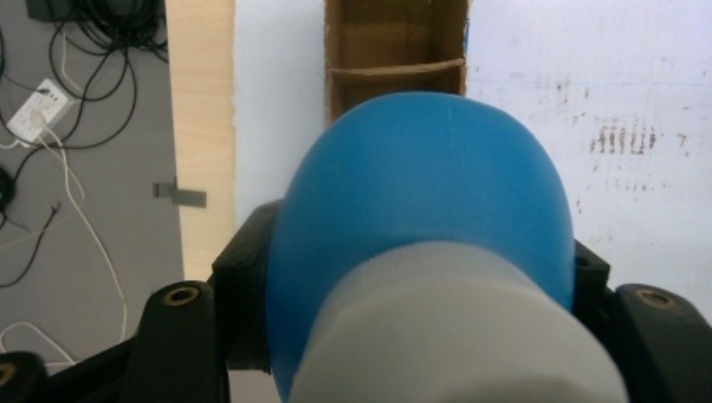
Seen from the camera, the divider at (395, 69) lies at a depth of 26 cm.
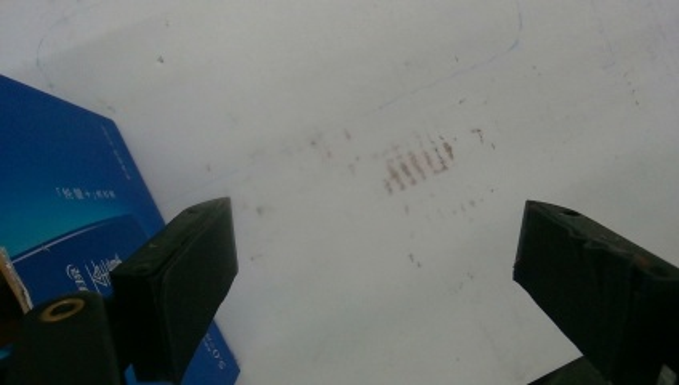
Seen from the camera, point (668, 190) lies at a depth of 34 cm.
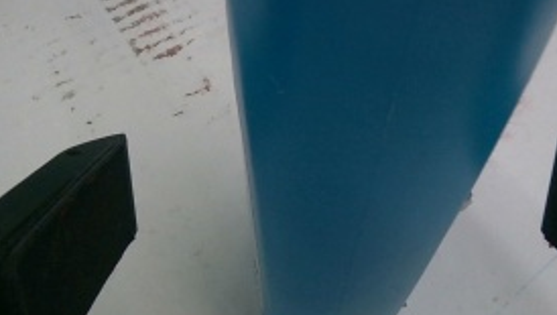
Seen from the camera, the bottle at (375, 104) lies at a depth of 5 cm.
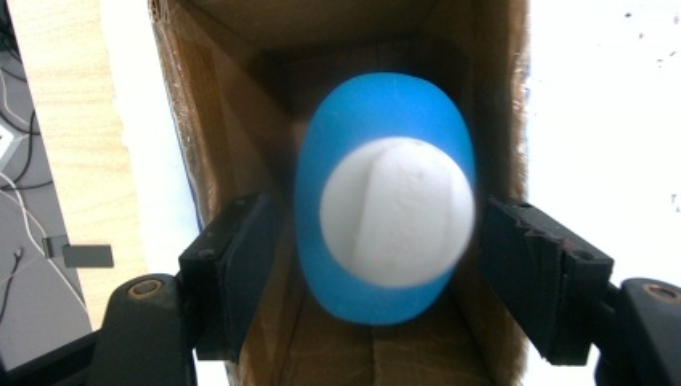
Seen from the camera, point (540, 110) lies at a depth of 25 cm.
